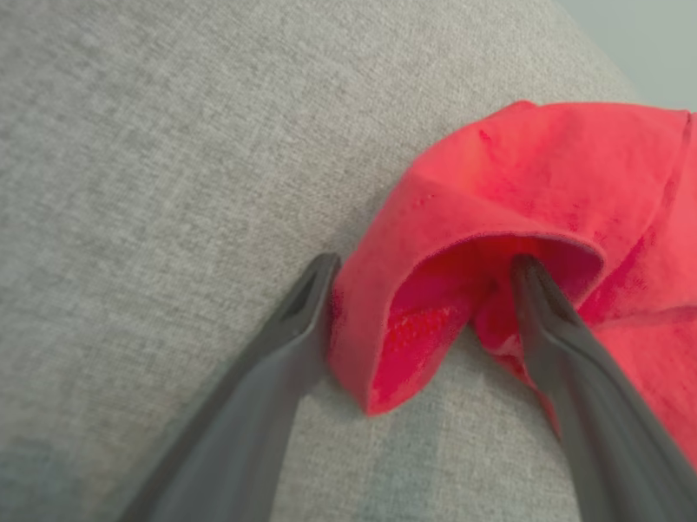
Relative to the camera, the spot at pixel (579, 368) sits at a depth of 69 mm.
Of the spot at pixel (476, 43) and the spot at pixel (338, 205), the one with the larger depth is the spot at pixel (476, 43).
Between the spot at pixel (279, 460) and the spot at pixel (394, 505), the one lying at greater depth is the spot at pixel (394, 505).
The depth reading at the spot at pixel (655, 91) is 639 mm.
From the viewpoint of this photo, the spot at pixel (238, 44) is 112 mm away.
